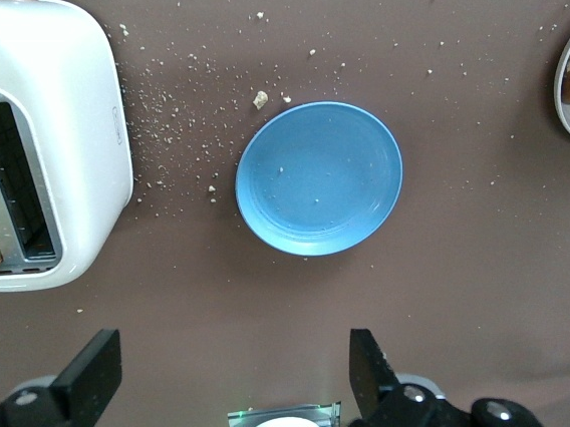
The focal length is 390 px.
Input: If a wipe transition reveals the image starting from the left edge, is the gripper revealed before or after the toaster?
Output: after
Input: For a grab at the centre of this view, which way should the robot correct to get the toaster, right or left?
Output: left
